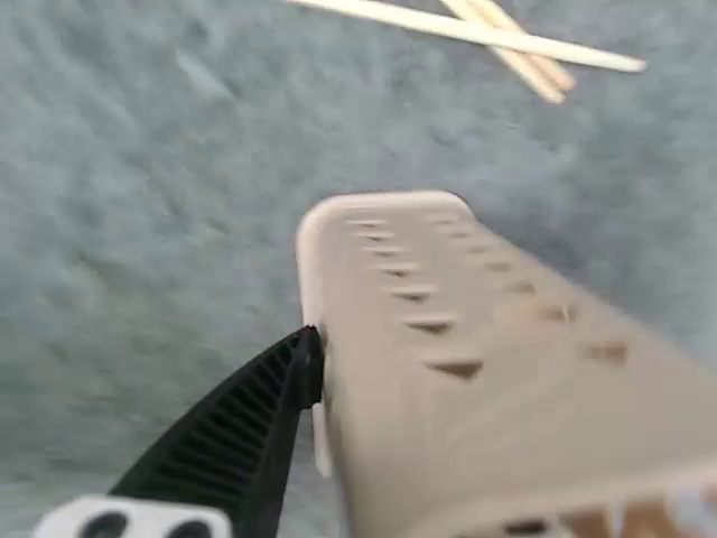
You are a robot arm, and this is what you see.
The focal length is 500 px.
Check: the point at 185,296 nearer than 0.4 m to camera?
yep
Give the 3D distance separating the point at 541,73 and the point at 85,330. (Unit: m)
0.211 m
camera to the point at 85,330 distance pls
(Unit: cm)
20.8 cm
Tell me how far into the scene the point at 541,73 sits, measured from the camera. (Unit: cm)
20.1 cm
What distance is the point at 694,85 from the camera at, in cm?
21.4 cm
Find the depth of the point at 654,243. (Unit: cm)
24.0 cm
